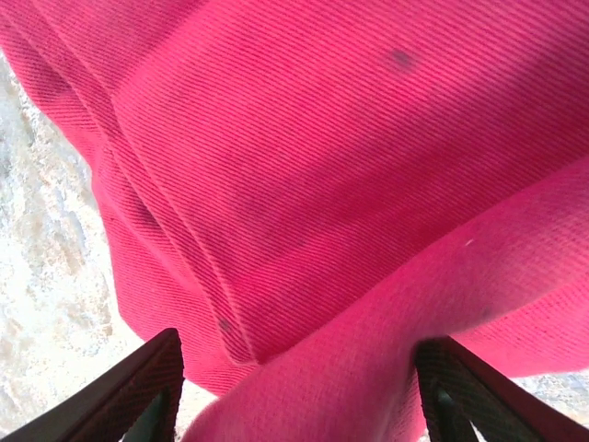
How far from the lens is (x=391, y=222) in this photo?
11.7 centimetres

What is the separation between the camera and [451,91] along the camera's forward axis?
3.85 inches

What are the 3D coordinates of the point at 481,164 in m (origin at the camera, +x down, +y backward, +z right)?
(-0.018, -0.105, 0.055)

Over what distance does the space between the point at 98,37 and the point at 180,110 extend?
1.41 inches

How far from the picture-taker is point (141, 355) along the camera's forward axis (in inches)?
3.03

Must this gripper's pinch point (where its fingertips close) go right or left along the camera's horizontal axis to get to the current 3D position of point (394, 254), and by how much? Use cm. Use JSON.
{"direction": "right", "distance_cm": 3.2}

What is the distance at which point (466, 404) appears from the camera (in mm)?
68

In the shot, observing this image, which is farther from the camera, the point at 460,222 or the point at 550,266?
the point at 460,222

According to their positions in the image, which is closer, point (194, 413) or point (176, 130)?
point (176, 130)

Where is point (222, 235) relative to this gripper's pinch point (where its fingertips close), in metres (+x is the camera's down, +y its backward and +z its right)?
(-0.029, -0.026, -0.026)

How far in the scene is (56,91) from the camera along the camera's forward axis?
0.126 m

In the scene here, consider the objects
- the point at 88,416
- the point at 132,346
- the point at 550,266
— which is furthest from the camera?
the point at 132,346

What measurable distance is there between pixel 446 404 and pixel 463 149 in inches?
2.68

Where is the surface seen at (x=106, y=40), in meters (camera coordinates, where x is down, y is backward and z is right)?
(-0.059, -0.115, -0.060)

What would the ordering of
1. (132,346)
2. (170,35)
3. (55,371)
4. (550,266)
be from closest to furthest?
(550,266)
(170,35)
(132,346)
(55,371)

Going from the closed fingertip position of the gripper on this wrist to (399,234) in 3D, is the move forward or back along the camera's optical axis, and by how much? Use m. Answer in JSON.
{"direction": "forward", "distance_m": 0.021}

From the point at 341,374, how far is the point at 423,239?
0.052 m

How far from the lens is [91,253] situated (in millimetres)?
173

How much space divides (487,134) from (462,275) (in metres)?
0.041

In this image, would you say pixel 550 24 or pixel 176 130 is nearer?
pixel 550 24

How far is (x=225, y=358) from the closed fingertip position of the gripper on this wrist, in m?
0.059

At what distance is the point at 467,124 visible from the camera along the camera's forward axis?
10.1cm

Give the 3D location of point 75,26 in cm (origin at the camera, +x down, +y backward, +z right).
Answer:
(-6.3, -11.4, -7.0)

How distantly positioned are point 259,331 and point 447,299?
63mm

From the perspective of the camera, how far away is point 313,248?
0.397ft

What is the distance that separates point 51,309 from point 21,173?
7.9 centimetres

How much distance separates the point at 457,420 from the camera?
7.9 cm
